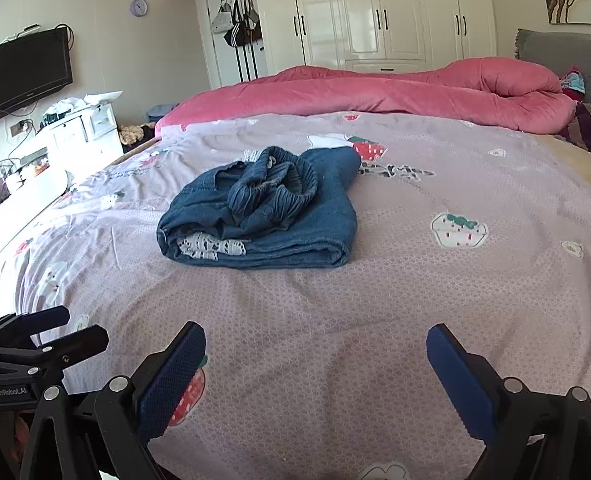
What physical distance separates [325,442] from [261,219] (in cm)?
18.8

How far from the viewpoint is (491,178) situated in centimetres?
30.7

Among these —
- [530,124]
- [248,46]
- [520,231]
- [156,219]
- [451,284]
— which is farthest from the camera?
[248,46]

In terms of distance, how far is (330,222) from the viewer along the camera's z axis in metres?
0.23

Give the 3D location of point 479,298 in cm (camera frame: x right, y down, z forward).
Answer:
(12.7, 4.0, 15.9)

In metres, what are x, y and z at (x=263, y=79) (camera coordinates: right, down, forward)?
(-0.186, -0.879, 1.322)

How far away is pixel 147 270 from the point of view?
263 mm

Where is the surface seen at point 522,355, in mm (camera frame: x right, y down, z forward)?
(139, 70, 116)

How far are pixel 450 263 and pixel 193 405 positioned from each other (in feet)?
0.71

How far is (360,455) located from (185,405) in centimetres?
11.7

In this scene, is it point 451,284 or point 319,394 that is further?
point 451,284

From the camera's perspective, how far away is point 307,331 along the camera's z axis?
17.3 centimetres

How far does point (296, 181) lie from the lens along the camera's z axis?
0.29 metres

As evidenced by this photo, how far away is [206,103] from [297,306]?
0.98 meters

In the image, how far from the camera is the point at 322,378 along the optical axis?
14.8cm

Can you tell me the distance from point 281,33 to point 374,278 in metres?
2.92

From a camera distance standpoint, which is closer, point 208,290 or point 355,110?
point 208,290

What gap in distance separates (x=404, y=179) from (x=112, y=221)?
460 mm

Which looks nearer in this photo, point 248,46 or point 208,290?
point 208,290

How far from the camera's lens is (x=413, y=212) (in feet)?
0.88

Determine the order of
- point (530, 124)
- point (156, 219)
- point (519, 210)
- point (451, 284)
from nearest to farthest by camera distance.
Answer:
point (451, 284) < point (519, 210) < point (156, 219) < point (530, 124)

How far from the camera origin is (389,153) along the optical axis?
425mm

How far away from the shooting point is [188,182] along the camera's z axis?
471 millimetres
